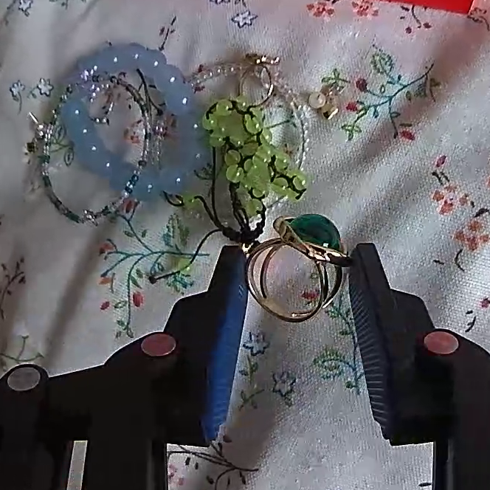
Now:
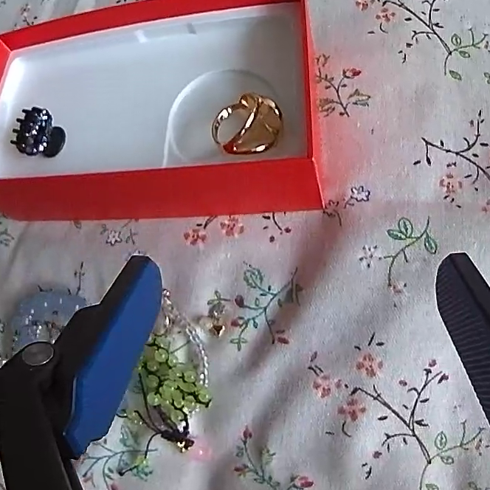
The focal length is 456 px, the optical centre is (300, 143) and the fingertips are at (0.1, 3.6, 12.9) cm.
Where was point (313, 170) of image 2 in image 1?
out of view
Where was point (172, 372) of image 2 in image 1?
[262, 150]
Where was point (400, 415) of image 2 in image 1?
out of view
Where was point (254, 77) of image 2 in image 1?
out of view
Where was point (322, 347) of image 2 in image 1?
[452, 152]
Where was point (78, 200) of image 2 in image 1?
out of view
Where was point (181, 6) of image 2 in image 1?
out of view
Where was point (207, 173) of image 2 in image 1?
out of view
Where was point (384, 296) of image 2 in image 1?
out of view
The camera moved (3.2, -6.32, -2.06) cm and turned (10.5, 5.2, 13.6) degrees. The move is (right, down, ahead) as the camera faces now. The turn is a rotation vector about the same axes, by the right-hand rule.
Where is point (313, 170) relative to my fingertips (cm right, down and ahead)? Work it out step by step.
Match in image 1: out of view, so can't triangulate
Depth ~ 16.7 cm
Right of the camera = (x - centre x) * depth / focal length = (313 - 300) * 16.7 / 456 = 0.5 cm
Down from the camera = (y - centre y) * depth / focal length = (170 - 143) * 16.7 / 456 = 1.0 cm
From the fingertips = (right, down, depth) - fingertips = (0.5, 1.0, 16.7) - (0.1, 3.6, 12.9) = (0.4, -2.6, 3.8) cm
Is that point where the fingertips would close? no
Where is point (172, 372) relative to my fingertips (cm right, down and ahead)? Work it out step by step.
Match in image 1: (262, 150)
Lens distortion: too large to triangulate
Depth ~ 17.4 cm
Right of the camera ~ -5.5 cm
Down from the camera ~ 9.9 cm
From the fingertips = (right, down, depth) - fingertips = (-5.5, 9.9, 17.4) - (0.1, 3.6, 12.9) = (-5.6, 6.3, 4.5) cm
Is that point where the fingertips would close? no
